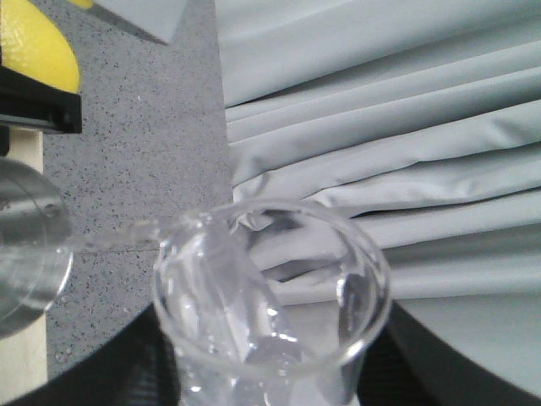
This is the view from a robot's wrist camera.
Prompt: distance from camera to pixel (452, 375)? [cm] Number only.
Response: 7

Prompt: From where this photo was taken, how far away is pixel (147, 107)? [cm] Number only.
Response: 43

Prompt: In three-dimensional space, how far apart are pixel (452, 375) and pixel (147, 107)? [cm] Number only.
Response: 41

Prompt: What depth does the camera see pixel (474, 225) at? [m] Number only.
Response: 0.46

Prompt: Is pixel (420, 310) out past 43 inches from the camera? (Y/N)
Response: N.

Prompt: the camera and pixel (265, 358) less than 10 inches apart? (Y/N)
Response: Y.

